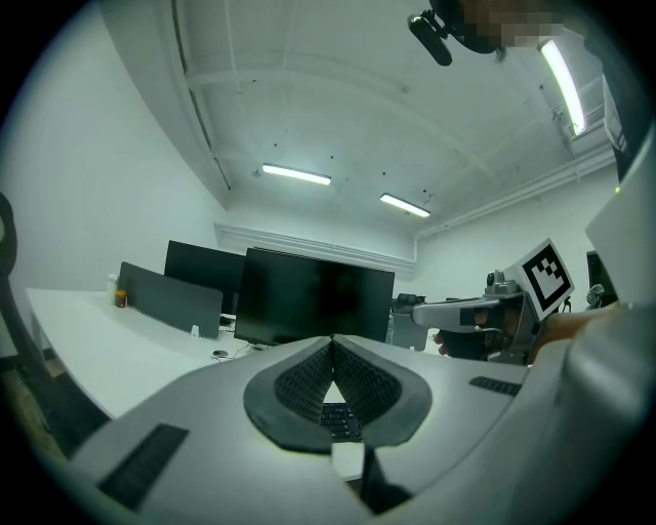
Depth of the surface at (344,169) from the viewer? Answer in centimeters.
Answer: 286.9
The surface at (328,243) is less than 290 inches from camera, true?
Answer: yep
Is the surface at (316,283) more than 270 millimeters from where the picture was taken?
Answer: yep
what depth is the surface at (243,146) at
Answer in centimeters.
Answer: 238.7
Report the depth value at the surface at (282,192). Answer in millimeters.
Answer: 3588
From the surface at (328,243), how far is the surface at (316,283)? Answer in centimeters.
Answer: 293.6
